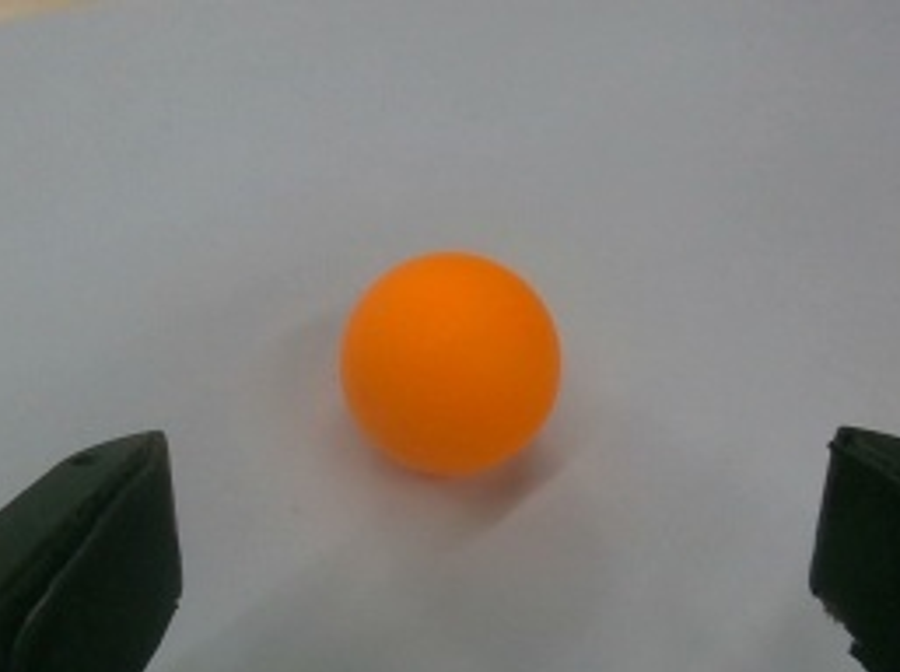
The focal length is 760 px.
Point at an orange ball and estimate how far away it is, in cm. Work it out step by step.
Pixel: (450, 341)
Edge pixels: (450, 253), (450, 474)
Apparent size = 474 - 253 = 221 px
Actual size: about 3.8 cm
Distance = focal length * actual size / apparent size = 760 * 3.8 / 221 = 13.1 cm
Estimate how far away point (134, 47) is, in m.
0.22
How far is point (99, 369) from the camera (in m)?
0.15
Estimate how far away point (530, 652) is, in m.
0.13
